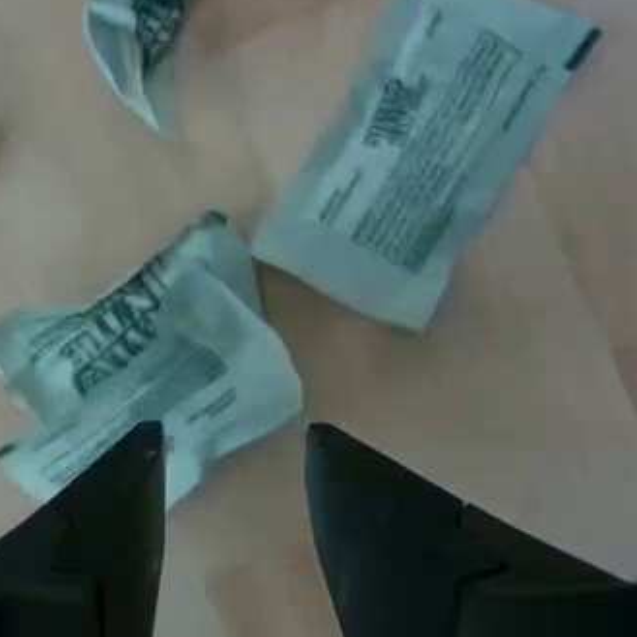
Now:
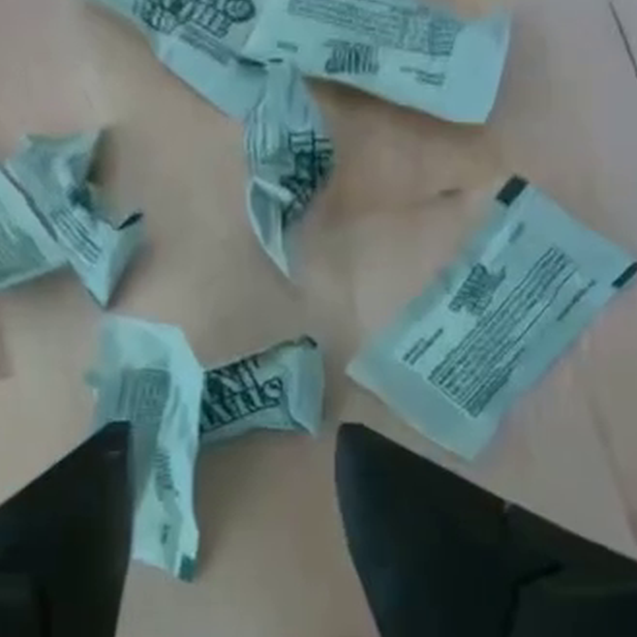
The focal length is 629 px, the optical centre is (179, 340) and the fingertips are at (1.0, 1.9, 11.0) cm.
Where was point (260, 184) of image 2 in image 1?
[99, 12]
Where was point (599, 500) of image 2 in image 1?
[580, 340]
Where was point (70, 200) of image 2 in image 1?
out of view
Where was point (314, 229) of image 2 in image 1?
[194, 62]
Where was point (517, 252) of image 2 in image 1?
[439, 51]
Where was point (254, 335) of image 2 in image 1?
[150, 226]
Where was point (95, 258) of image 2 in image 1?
out of view
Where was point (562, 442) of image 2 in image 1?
[525, 283]
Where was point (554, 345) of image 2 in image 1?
[503, 161]
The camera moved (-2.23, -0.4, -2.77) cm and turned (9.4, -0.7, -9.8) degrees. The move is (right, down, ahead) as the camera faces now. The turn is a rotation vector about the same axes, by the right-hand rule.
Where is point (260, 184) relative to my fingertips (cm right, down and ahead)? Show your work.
Same point in image 1: (99, 12)
Lens distortion: small
With the camera's turn undone = (99, 12) rotated by (-9.4, 0.7, 9.8) degrees = (157, 126)
Disparity in x = 157 - 260 = -103 px
Pixels from centre = 157 - 179 = -22 px
Depth = (focal length × move right - pixels from centre × move ahead) / disparity = (629 × (-2.23) - (-22) × (-2.77)) / (-103) = (-1402.67 - 60.94) / (-103) = -1463.61 / (-103) = 14.2 cm
Right of the camera = (x - centre x) × depth / focal length = (260 - 179) × 14.2 / 629 = 1.8 cm
Down from the camera = (y - centre y) × depth / focal length = (184 - 340) × 14.2 / 629 = -3.5 cm
Offset = (right, down, depth) - fingertips = (1.8, -3.5, 14.2) - (1.0, 1.9, 11.0) = (0.8, -5.4, 3.2) cm
Between the fingers? no
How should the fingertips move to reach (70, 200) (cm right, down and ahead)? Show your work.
Same point in image 1: out of view, so can't triangulate
Depth ≈ 15.4 cm
Right of the camera = (x - centre x) × depth / focal length = (70 - 179) × 15.4 / 629 = -2.7 cm
Down from the camera = (y - centre y) × depth / focal length = (200 - 340) × 15.4 / 629 = -3.4 cm
Offset = (right, down, depth) - fingertips = (-2.7, -3.4, 15.4) - (1.0, 1.9, 11.0) = (-3.7, -5.3, 4.4) cm
Between the fingers? no
